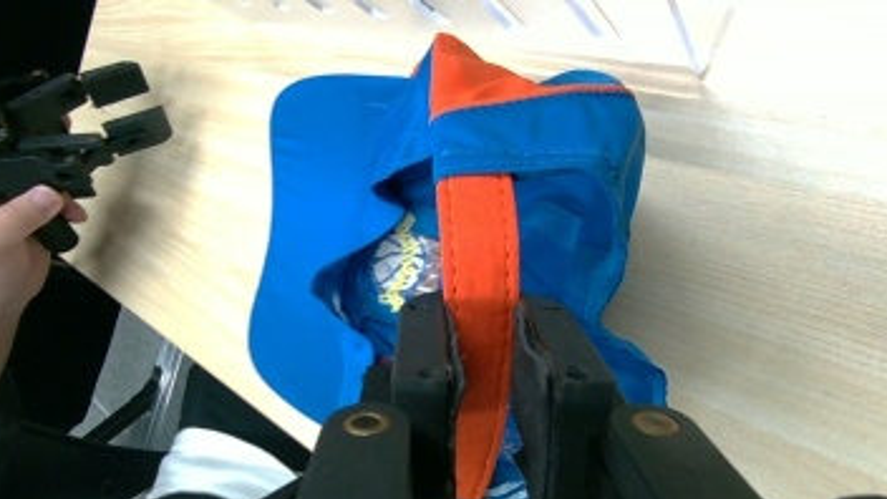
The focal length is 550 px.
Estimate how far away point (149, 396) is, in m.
1.303
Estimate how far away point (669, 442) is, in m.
0.067
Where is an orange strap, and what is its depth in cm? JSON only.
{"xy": [474, 197], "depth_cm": 11.7}
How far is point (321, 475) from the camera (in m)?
0.062
